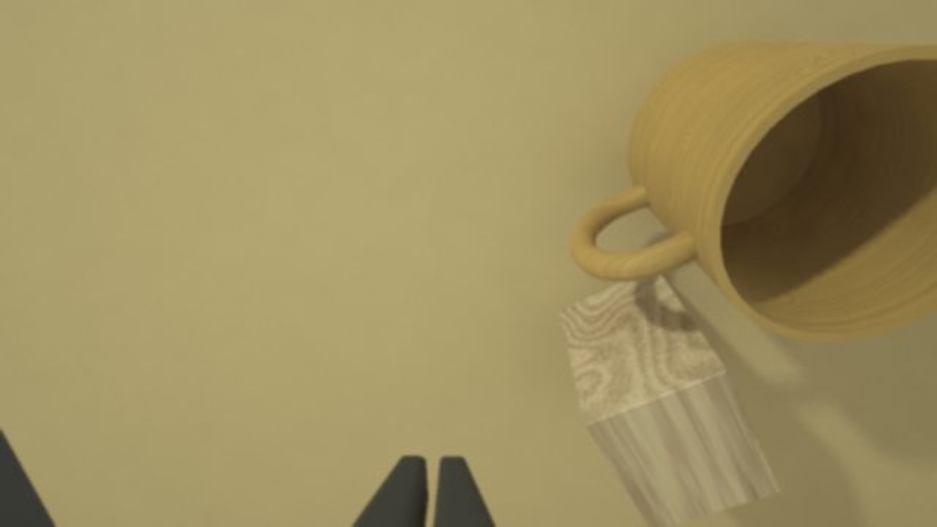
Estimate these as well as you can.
Counting only the direction the gripper points, the mug is ahead of the jaw tips by 0.139 m.
My fingers reach point column 719, row 103 once I move 0.081 m to the right, 0.063 m up and 0.085 m forward.
To point straight at the mug, the robot's hand shifts in its camera picture up.
The left-right offset of the block with respect to the end effector is 0.075 m to the right.
Centering the tool tip on the mug calls for a sideways translation of 0.149 m to the right.
To bring the tool in line with point column 661, row 508, nudge it right.
